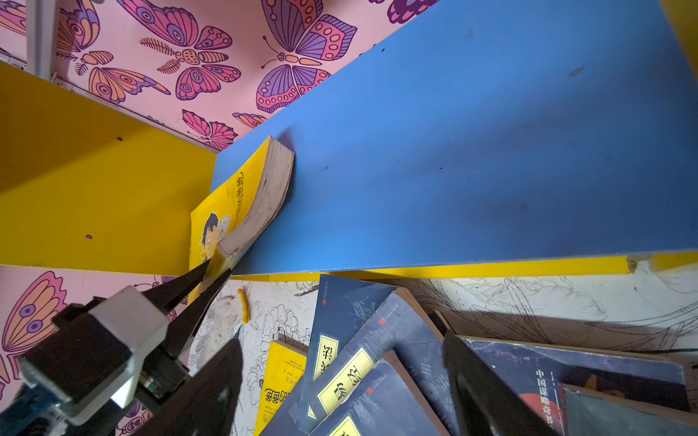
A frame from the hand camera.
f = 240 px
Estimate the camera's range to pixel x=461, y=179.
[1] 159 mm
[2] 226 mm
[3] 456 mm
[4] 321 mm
[1] 159 mm
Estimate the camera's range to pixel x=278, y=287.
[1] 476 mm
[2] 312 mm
[1] 476 mm
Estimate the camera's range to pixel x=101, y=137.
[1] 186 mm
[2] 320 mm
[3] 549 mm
[2] 320 mm
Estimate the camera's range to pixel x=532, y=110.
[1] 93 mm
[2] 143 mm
[2] 143 mm
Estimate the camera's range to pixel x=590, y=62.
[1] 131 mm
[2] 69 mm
[1] 131 mm
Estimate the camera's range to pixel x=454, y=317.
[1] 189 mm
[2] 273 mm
[2] 273 mm
